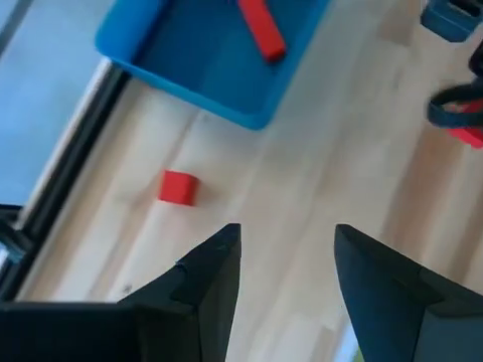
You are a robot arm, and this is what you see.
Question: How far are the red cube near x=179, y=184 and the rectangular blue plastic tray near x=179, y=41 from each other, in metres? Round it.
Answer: They're about 0.17 m apart.

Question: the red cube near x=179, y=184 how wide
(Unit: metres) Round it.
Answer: Somewhere near 0.03 m.

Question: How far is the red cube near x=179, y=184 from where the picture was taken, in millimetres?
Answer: The depth is 317 mm.

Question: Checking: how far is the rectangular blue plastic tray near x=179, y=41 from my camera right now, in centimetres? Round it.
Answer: Somewhere near 37 cm.

